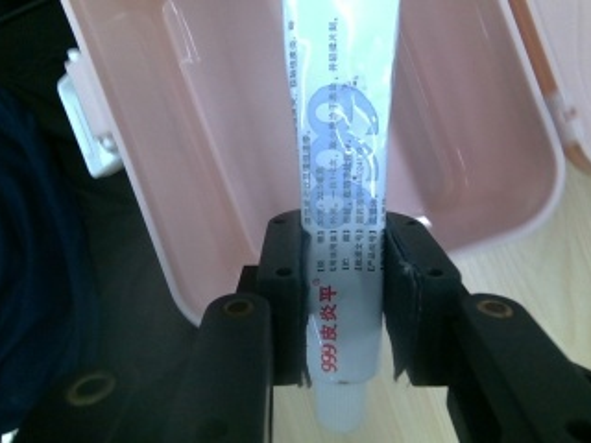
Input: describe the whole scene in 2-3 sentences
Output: A black gripper holds a white tube with its cap end toward the camera's lower edge, with red characters reading 999皮炎平 near the cap. Behind it is an open, empty-looking pink plastic box with a white latch on its left side. The box is on a light wood-look surface, with dark fabric-like material on the left.
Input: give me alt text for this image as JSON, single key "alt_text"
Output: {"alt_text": "Black gripper holding a white 999皮炎平 tube above an open pink plastic box"}
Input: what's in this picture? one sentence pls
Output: A black two-finger gripper is holding a white tube with red and blue Chinese print over an open pink plastic box.
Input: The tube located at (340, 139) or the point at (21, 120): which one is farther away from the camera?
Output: point at (21, 120)
